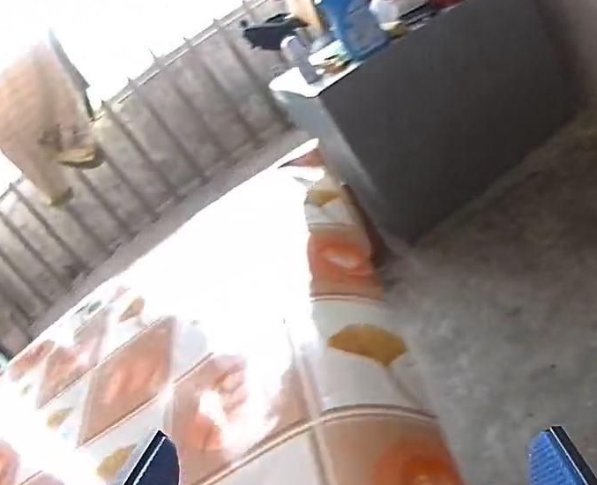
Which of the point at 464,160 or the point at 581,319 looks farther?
the point at 464,160

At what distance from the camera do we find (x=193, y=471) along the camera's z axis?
0.914 feet

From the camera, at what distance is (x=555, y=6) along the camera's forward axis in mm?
1125

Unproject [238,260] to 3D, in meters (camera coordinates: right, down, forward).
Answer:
(-0.050, 0.015, 0.451)

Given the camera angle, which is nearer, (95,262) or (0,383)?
(0,383)

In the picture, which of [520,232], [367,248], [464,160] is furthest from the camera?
[464,160]

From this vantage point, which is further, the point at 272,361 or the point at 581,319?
the point at 581,319

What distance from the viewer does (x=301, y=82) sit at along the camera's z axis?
3.832 ft

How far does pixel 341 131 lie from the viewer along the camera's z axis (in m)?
1.048

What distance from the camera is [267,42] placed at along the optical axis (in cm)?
183.6

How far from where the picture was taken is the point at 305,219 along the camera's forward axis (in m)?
0.442

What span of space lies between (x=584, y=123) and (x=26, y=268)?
2478 mm

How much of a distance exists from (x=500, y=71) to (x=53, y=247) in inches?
85.65

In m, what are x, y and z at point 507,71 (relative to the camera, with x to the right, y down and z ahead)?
(0.452, -0.390, 1.102)

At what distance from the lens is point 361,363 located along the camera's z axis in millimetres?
278

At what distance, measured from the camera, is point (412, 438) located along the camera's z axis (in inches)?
9.09

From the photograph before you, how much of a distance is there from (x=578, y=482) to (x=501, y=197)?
111.6 cm

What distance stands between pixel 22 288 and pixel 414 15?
7.580 ft

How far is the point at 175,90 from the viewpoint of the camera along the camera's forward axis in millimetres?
2307

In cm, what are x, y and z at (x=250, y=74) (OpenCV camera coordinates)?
(-22.1, -74.9, 233.5)

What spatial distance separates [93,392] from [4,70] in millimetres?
2146

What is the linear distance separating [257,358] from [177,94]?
2185mm

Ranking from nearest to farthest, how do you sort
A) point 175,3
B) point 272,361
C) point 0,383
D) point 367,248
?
point 272,361 < point 367,248 < point 0,383 < point 175,3
